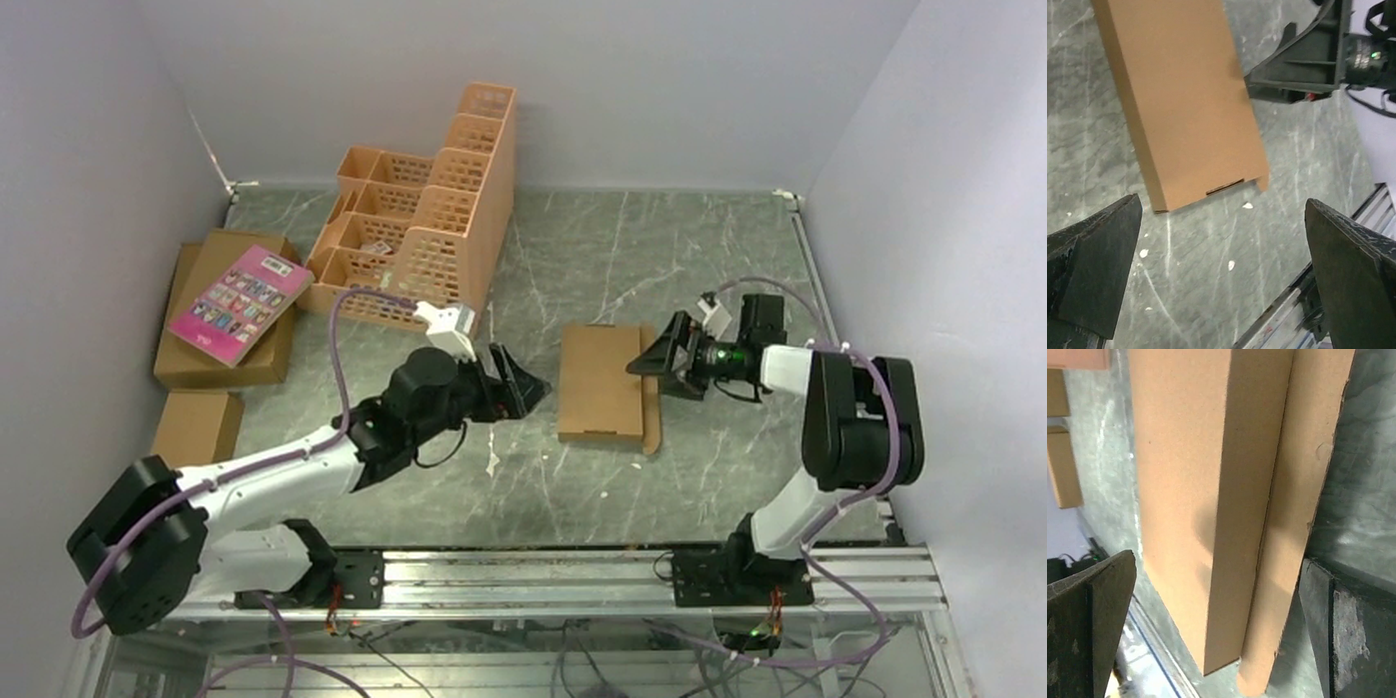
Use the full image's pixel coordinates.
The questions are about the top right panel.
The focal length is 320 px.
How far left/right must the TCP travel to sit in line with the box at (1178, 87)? Left by 4.7 centimetres.
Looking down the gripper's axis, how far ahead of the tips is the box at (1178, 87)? 16.1 centimetres.
